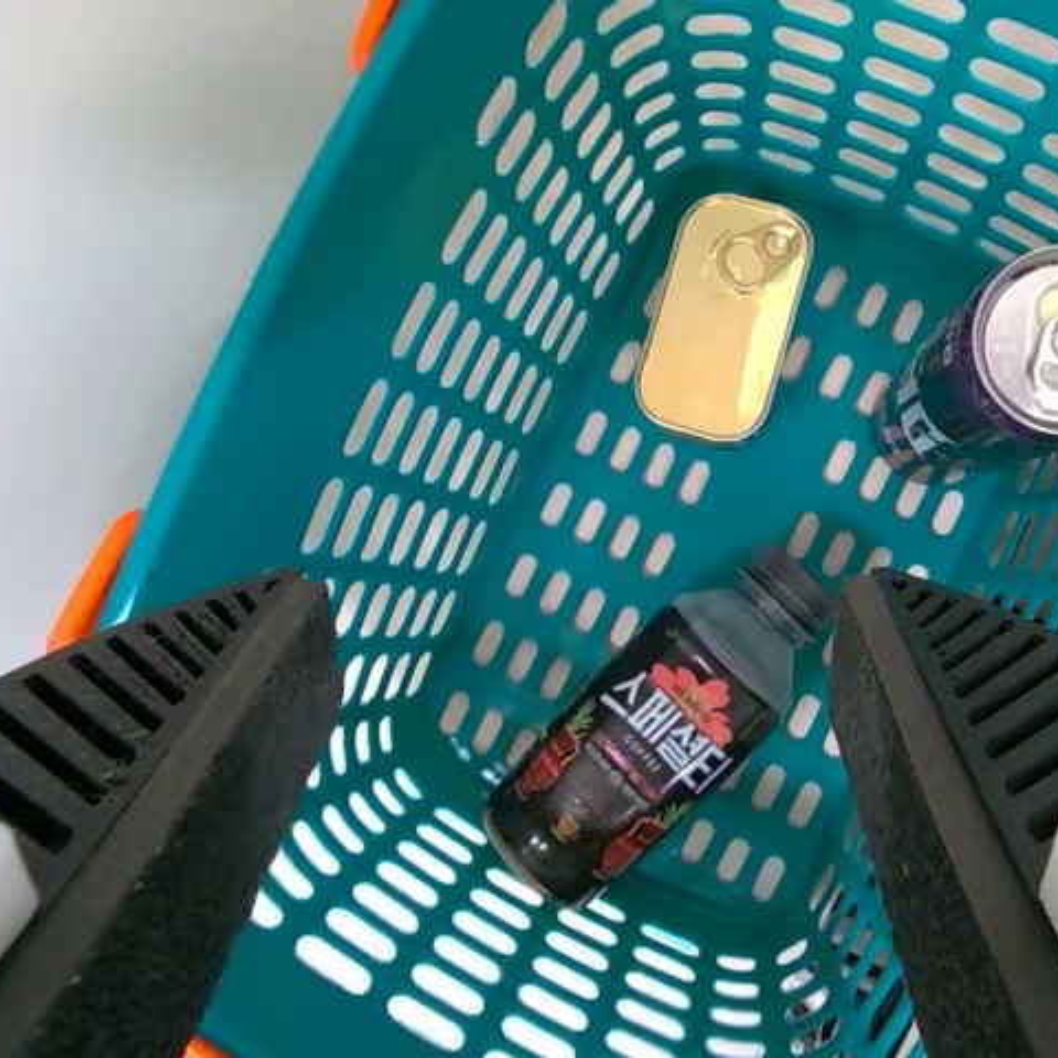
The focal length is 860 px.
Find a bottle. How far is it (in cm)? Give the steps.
Pixel: (657, 728)
Opposite edges: (516, 871), (809, 578)
Span in the image = sqrt((809 - 516)**2 + (871 - 578)**2) = 414 px
Actual span ~ 16.1 cm
Depth = focal length * actual span / span in the image = 860 * 16.1 / 414 = 33.4 cm
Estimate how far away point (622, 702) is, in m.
0.332
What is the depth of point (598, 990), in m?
0.312
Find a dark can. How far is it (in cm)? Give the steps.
Pixel: (1054, 353)
Opposite edges: (993, 275), (1041, 447)
Span in the image = sqrt((1041 - 993)**2 + (447 - 275)**2) = 179 px
Actual span ~ 5.1 cm
Depth = focal length * actual span / span in the image = 860 * 5.1 / 179 = 24.5 cm
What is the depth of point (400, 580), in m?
0.335
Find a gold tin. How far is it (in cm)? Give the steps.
Pixel: (706, 375)
Opposite edges: (689, 436), (758, 201)
Span in the image = sqrt((758 - 689)**2 + (436 - 201)**2) = 245 px
Actual span ~ 10.1 cm
Depth = focal length * actual span / span in the image = 860 * 10.1 / 245 = 35.5 cm
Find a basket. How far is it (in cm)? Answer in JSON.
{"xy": [417, 428], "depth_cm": 30.0}
